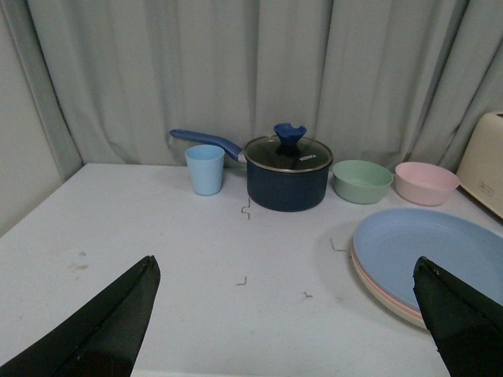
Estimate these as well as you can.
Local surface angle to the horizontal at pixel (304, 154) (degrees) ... 4°
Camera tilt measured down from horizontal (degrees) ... 29°
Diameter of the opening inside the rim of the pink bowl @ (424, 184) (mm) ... 112 mm
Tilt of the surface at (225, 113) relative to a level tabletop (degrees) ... 85°
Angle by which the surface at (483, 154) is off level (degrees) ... 89°
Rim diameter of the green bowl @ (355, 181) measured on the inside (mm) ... 114 mm
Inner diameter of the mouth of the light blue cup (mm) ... 67 mm
